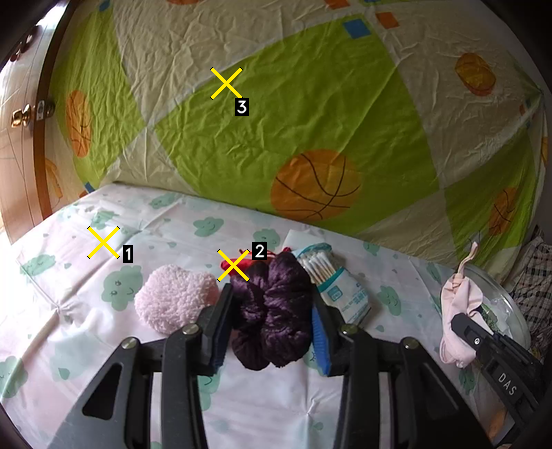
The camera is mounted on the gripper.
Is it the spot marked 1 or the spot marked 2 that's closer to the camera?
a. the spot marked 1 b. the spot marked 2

b

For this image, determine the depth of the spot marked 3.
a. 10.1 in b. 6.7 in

a

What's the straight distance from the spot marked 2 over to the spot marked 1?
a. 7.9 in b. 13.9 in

a

